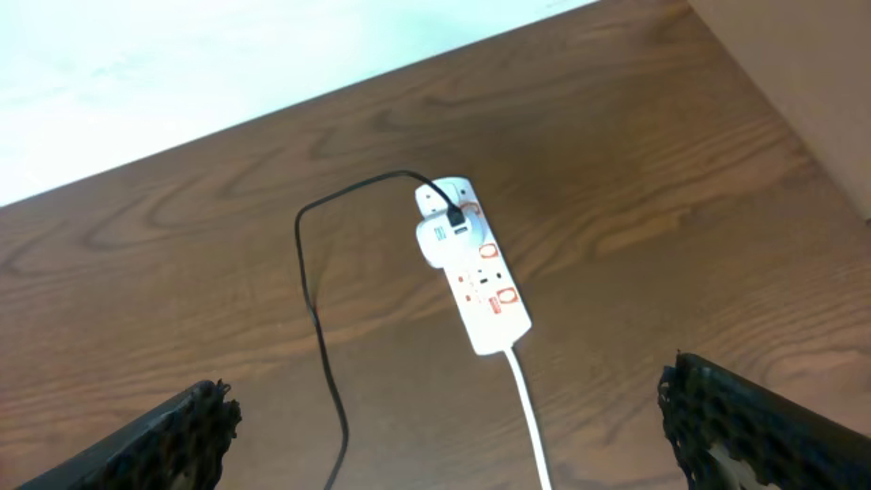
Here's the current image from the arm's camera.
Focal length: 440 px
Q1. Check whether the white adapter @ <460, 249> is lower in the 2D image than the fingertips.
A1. No.

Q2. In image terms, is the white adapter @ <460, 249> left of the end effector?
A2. no

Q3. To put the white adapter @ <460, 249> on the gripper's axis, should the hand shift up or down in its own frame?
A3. Move the gripper down.

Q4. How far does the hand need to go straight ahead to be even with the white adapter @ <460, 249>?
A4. Looks like 341 mm.

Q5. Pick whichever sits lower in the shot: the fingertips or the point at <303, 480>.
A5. In the shot, the point at <303, 480> appears lower than the fingertips.

